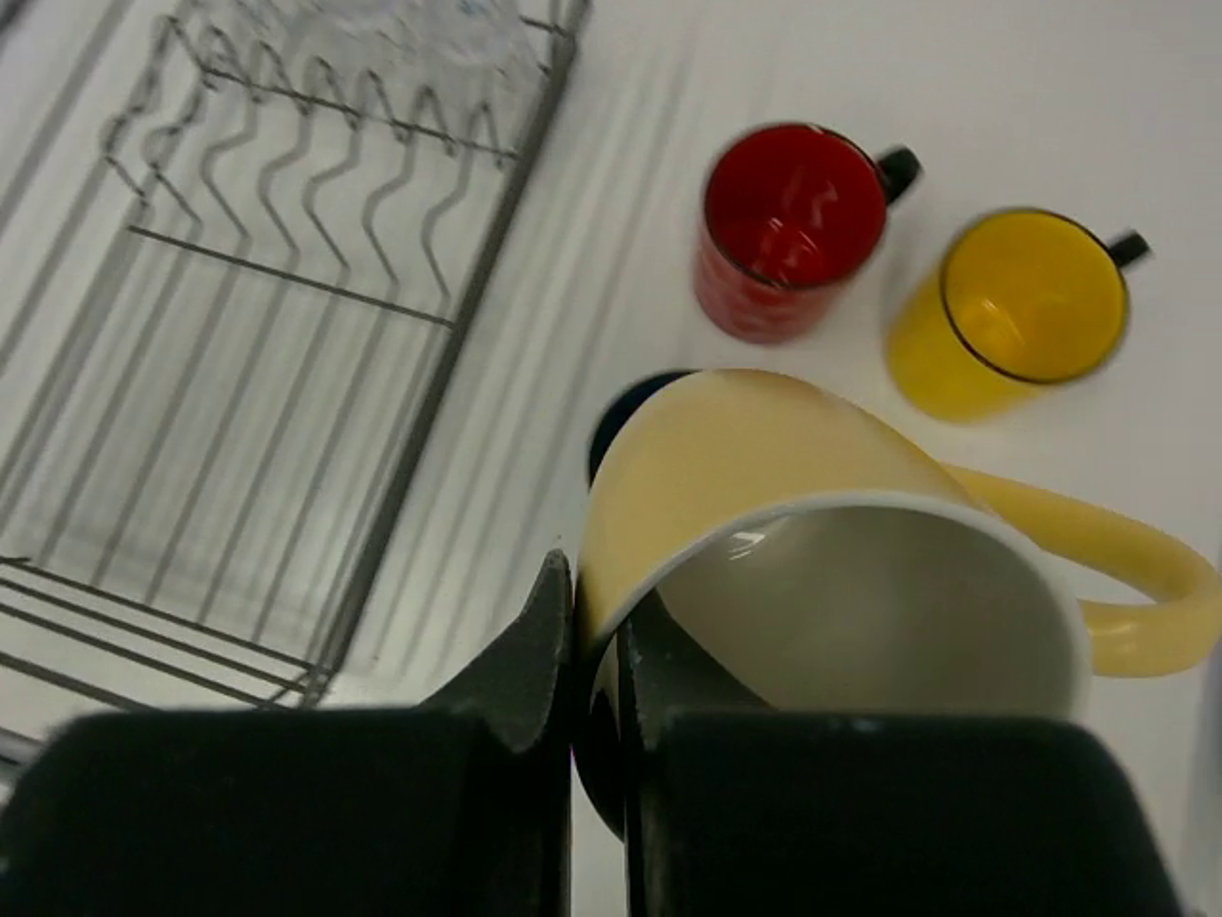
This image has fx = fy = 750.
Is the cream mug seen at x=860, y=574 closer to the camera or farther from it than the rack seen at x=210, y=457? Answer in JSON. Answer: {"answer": "closer"}
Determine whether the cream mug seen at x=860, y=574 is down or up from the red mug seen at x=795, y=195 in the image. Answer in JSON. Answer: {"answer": "down"}
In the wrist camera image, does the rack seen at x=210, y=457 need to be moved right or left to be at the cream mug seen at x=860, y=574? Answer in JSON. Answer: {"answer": "right"}
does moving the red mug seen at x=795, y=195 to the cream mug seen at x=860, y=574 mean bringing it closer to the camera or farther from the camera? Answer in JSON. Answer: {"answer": "closer"}
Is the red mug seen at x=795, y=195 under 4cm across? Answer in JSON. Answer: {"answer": false}
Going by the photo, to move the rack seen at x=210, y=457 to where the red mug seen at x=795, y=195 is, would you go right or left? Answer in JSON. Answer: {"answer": "right"}
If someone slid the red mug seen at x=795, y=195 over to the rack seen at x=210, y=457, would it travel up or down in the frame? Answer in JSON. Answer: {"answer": "down"}
